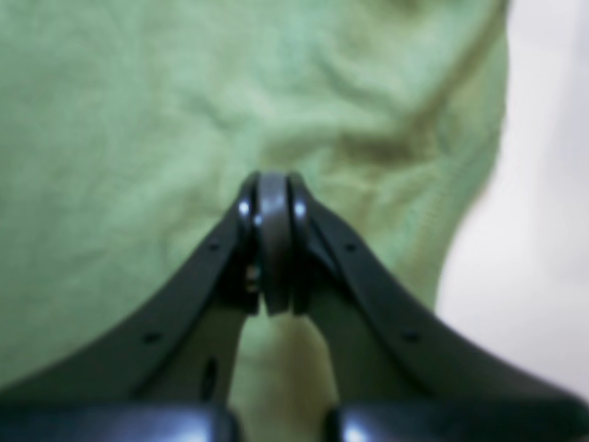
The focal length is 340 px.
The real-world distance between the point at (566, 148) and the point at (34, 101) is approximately 31.7cm.
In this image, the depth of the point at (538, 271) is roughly 21.8cm.
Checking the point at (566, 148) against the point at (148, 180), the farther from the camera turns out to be the point at (566, 148).
